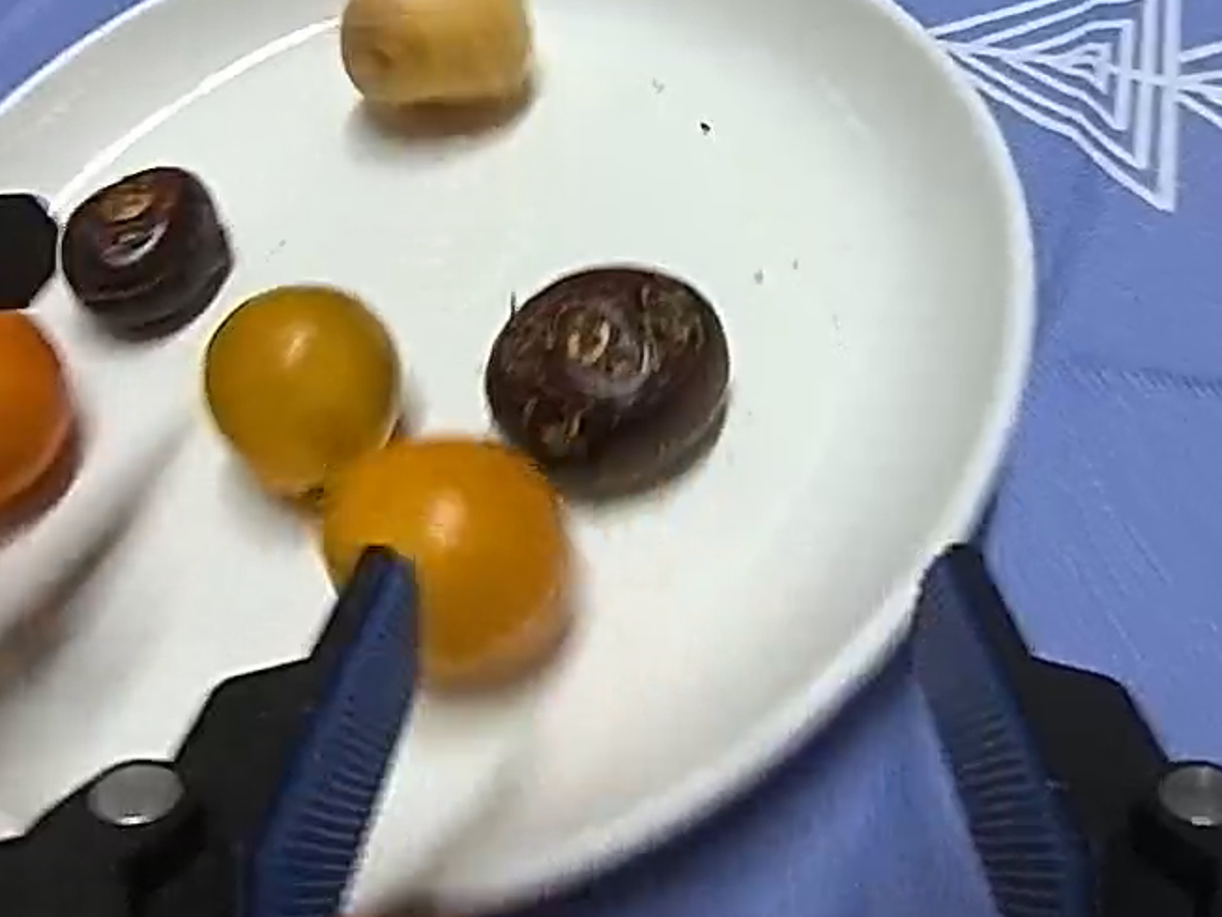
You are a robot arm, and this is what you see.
1. How much is the width of the dark round fruit near [605, 378] (metres)? Round it. Tell me briefly.
Somewhere near 0.04 m.
2. depth of the white plate near [751, 126]
Report lengths in metres. Round it. Tell me briefly.
About 0.26 m.
3. how far is the dark round fruit near [605, 378] from the white plate near [751, 126] in real life
Report lengths in metres. Round it. Tell me briefly.
Approximately 0.09 m.
